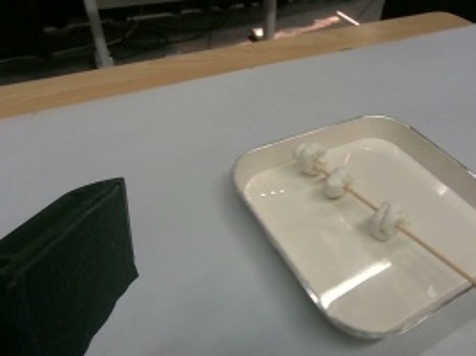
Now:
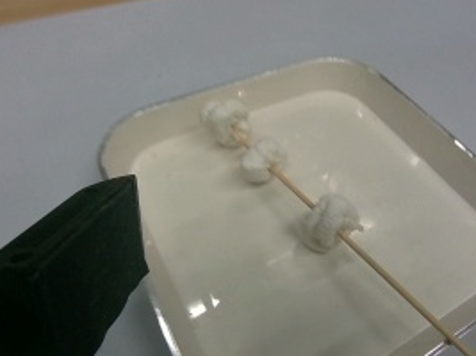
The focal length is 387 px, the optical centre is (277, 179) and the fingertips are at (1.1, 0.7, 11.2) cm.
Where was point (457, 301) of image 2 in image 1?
out of view
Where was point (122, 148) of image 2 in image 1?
[241, 175]
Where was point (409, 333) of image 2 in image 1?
[448, 288]
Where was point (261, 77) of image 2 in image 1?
[327, 128]
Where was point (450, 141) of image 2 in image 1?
[464, 171]
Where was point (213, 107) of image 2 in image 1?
[303, 147]
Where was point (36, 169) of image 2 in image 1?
[180, 190]
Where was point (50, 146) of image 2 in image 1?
[185, 175]
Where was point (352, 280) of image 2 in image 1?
[407, 257]
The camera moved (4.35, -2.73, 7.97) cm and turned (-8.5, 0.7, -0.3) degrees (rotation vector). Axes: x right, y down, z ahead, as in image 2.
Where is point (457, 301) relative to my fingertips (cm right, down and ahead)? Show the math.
In image 1: out of view, so can't triangulate
Estimated depth ≈ 15.1 cm
Right of the camera = (x - centre x) × depth / focal length = (457 - 277) × 15.1 / 387 = 7.0 cm
Down from the camera = (y - centre y) × depth / focal length = (301 - 179) × 15.1 / 387 = 4.8 cm
From the fingertips = (right, down, depth) - fingertips = (7.0, 4.8, 15.1) - (1.1, 0.7, 11.2) = (5.9, 4.1, 3.9) cm
Between the fingers? no
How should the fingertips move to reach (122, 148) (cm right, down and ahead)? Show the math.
In image 1: (241, 175)
Lens distortion: small
Corrected for the turn = (241, 175) rotated by (8.5, -0.7, 0.3) degrees = (236, 117)
Shift in x = 236 - 122 = 114 px
Pixels from centre = 236 - 277 = -41 px
Depth = (focal length × move right - pixels from centre × move ahead) / shift = (387 × 4.35 - (-41) × 7.97) / 114 = (1683.45 - (-326.77)) / 114 = 2010.22 / 114 = 17.6 cm
Right of the camera = (x - centre x) × depth / focal length = (122 - 277) × 17.6 / 387 = -7.0 cm
Down from the camera = (y - centre y) × depth / focal length = (148 - 179) × 17.6 / 387 = -1.4 cm
From the fingertips = (right, down, depth) - fingertips = (-7.0, -1.4, 17.6) - (1.1, 0.7, 11.2) = (-8.1, -2.1, 6.4) cm
Between the fingers? no
